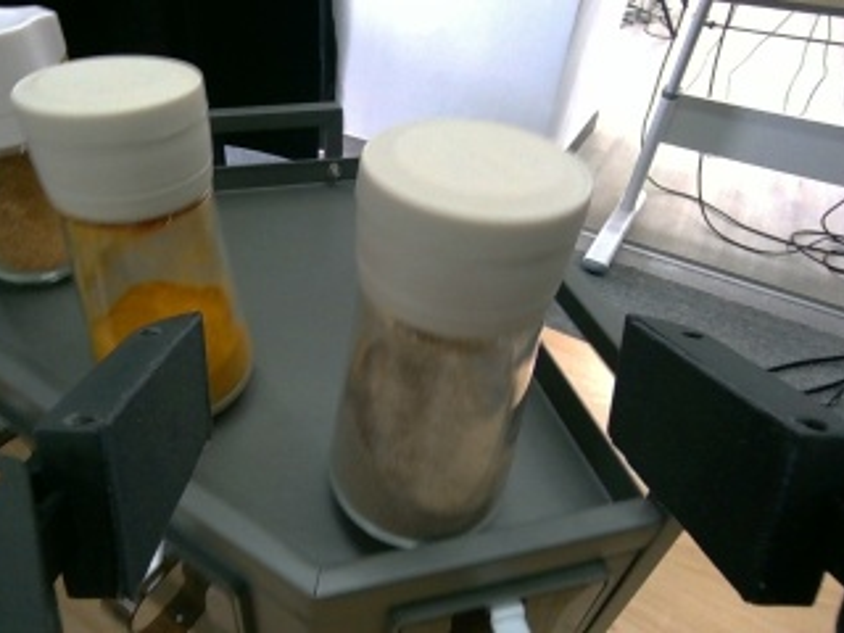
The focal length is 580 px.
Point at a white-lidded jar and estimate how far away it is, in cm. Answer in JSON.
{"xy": [470, 193], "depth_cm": 13.1}
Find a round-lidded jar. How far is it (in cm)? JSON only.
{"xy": [114, 122], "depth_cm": 15.6}
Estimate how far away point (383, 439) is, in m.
0.171
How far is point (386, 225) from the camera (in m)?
0.135
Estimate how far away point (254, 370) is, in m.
0.262
